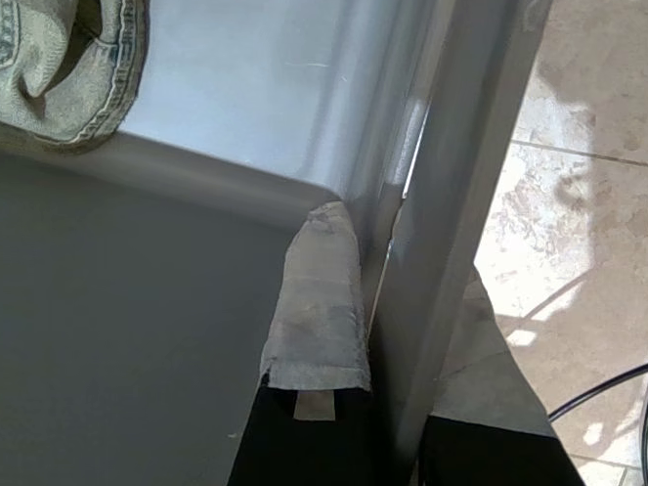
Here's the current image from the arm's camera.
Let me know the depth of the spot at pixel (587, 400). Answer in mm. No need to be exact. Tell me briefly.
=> 707 millimeters.
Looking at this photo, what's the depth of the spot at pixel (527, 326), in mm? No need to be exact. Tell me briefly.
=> 688 millimeters or so.
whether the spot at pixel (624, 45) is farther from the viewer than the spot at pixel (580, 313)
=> No
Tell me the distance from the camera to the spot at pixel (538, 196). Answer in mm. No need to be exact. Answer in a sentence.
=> That's 640 millimeters.
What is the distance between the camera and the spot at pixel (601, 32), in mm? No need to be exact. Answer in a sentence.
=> I'd estimate 584 millimeters.
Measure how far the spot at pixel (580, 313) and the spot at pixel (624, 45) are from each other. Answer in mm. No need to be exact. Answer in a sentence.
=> My estimate is 275 millimeters.
